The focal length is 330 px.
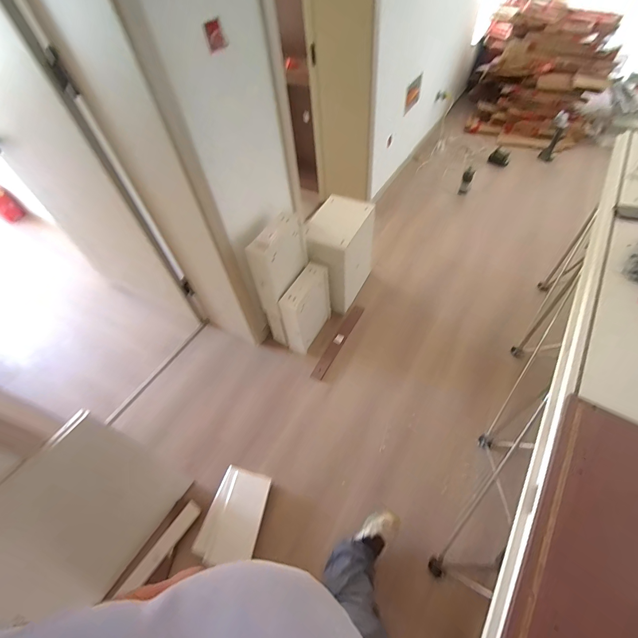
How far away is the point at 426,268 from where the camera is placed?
2137 mm

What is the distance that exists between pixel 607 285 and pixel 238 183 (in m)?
1.32

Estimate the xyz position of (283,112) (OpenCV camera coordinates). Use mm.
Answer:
(-147, -863, 1373)

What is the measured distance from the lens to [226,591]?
35.7cm

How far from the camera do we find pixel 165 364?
190.9 cm

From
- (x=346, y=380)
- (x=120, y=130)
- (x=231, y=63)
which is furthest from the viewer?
(x=346, y=380)

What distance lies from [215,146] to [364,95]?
1.41 metres

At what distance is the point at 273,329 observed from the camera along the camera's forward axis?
175.6 centimetres

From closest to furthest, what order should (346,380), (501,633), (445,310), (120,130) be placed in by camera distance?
(501,633) → (120,130) → (346,380) → (445,310)

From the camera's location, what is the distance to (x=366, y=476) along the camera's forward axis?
1408 mm

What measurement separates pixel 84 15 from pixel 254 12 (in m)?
0.52

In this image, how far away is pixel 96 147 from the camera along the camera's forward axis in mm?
1282

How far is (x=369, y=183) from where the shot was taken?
2.48 metres

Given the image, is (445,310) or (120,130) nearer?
(120,130)

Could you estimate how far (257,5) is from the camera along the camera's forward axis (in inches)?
43.88

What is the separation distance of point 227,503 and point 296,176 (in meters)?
1.53

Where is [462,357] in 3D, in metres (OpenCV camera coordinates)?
(0.752, 0.203, 1.722)

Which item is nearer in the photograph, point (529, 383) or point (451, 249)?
point (529, 383)

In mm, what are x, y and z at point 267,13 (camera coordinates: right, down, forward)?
(-182, -1076, 1161)

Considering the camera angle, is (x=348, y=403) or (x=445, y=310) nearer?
(x=348, y=403)

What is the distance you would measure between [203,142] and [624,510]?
1.56 meters

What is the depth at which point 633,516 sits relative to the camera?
0.74 m

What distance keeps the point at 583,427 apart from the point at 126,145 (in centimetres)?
175.8
